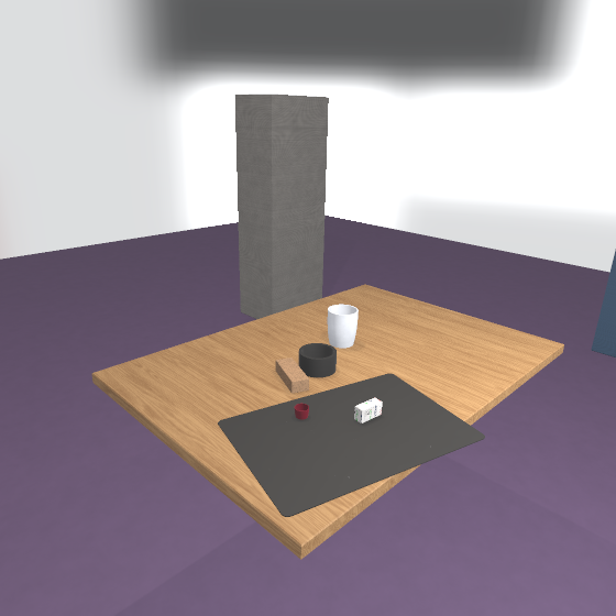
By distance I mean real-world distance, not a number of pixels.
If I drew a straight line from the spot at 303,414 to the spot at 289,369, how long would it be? 0.17 metres
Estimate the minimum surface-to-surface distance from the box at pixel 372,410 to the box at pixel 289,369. 0.15 metres
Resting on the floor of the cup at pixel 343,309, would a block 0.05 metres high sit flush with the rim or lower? Yes
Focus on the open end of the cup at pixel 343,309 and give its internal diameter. 0.07 metres
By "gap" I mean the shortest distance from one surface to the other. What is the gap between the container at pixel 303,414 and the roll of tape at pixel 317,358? 0.15 metres
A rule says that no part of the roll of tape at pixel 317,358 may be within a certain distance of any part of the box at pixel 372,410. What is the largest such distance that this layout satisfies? 0.17 metres
